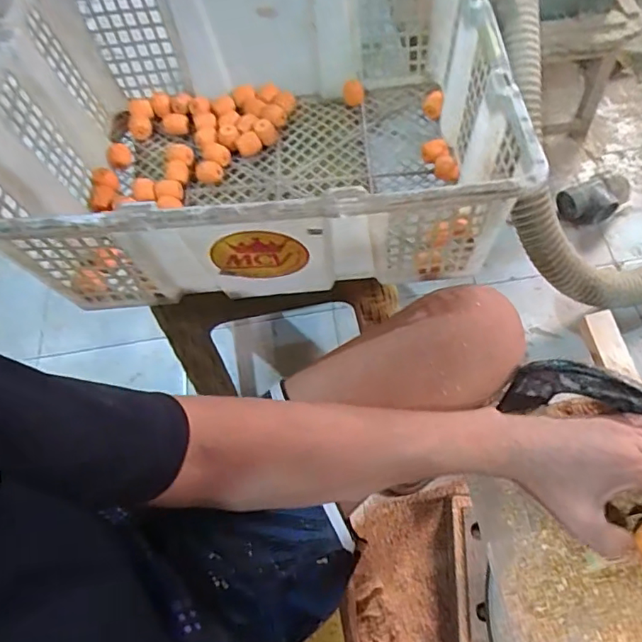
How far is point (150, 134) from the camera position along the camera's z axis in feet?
2.214

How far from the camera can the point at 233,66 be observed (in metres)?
0.669

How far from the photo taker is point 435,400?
422mm

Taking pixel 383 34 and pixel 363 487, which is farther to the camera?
pixel 383 34

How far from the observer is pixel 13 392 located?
27.5cm

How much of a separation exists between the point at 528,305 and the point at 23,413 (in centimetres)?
96.2

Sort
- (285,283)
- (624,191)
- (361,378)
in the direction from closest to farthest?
(361,378)
(285,283)
(624,191)

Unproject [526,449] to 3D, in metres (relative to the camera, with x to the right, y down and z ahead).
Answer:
(0.154, 0.096, 0.379)

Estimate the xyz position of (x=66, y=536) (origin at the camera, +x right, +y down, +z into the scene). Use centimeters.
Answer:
(-12.6, 10.9, 27.8)

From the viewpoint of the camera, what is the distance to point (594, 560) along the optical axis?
38.1 centimetres

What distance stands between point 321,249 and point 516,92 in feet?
0.693

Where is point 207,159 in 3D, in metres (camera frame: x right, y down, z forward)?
(-0.127, -0.186, 0.634)

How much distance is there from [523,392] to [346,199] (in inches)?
9.72

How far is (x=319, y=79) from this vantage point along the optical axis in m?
0.677

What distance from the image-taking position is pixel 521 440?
385 millimetres

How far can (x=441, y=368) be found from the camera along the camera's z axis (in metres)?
0.423

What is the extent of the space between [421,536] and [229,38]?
764 mm

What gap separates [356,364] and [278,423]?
10.2 cm

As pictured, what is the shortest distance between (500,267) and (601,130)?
46.3 centimetres

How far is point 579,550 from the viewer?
38.8 centimetres

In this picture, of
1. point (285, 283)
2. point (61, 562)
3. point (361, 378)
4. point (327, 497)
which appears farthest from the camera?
point (285, 283)

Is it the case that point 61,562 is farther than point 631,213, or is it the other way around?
point 631,213
